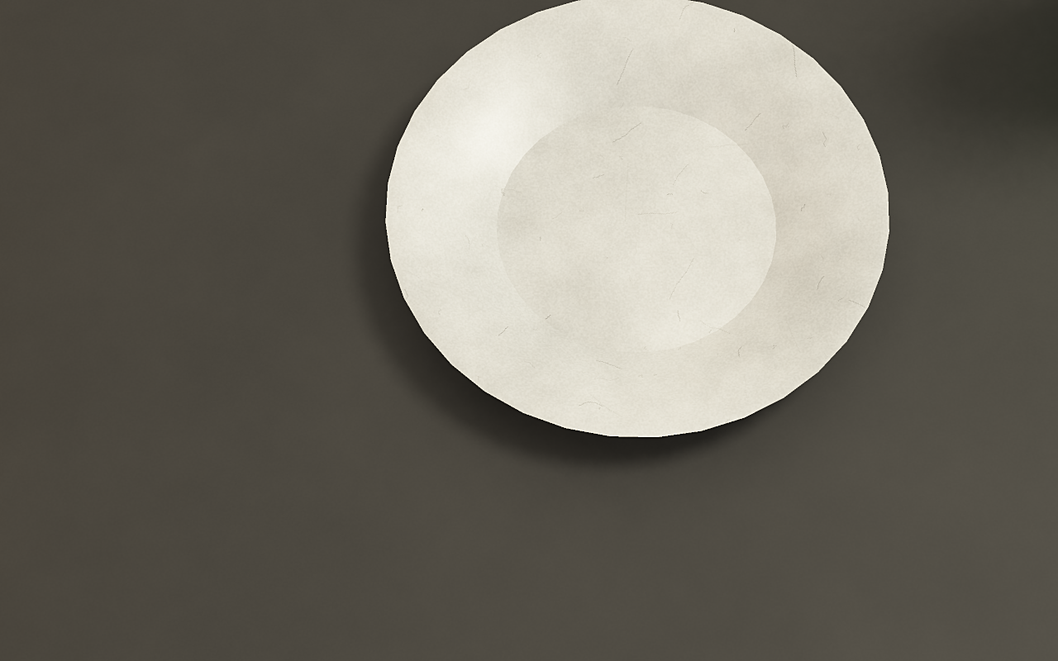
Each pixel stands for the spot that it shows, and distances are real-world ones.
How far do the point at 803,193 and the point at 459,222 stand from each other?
4.38 inches

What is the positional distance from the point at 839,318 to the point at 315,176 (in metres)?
0.179

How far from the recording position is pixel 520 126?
0.907 metres

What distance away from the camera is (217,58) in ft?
3.048

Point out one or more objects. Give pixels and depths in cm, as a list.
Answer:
- plate (637, 216): 89.5 cm

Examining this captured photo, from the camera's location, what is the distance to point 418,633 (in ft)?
2.749

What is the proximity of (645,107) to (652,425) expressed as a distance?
12.1 centimetres

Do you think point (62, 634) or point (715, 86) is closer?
point (62, 634)

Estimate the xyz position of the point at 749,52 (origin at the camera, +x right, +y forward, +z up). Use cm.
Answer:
(7.2, 90.9, 9.1)

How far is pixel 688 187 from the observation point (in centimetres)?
89.9

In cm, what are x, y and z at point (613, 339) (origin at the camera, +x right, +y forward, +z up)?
(2.7, 87.6, -0.3)

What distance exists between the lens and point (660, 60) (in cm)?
91.3

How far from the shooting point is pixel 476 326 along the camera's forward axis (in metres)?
0.869

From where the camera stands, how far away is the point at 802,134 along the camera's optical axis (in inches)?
35.38

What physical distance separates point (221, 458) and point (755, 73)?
215 mm

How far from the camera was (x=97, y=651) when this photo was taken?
2.747 feet
